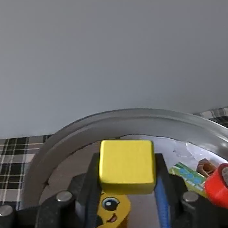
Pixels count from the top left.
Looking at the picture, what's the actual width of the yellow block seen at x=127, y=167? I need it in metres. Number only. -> 0.029
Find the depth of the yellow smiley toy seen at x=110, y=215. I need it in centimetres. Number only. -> 16.0
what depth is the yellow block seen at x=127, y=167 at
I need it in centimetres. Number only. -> 9.7
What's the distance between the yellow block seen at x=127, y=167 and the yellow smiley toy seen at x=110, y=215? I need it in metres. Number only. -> 0.092
